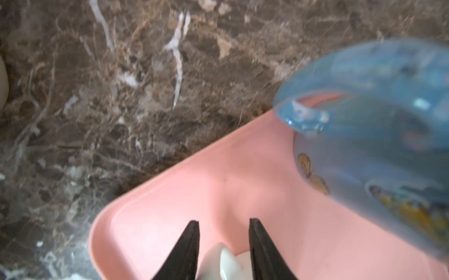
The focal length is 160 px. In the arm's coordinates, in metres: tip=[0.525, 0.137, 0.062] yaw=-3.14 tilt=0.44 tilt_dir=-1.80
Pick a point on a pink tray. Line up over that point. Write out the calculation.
Pink tray: at (239, 181)
Where the gripper would land: (217, 198)
Gap right in the picture ≈ 0.020 m
Gap up in the picture ≈ 0.013 m
Picture right, in the arm's axes = (cos(yaw), sin(yaw)) = (cos(-3.14), sin(-3.14)) = (-1.000, -0.002)
Picture up, in the arm's axes = (-sin(yaw), cos(yaw)) = (0.002, -1.000)
Move = gap right × picture right + gap up × picture up = 0.020 × (-1.000, -0.002) + 0.013 × (0.002, -1.000) = (-0.020, -0.013) m
New position = tip + move = (0.525, 0.137) + (-0.020, -0.013) = (0.505, 0.124) m
Length of the move = √((-0.020)² + (-0.013)²) = 0.024 m
Lined up already (within 0.02 m)? 0.024 ≥ 0.02, so no
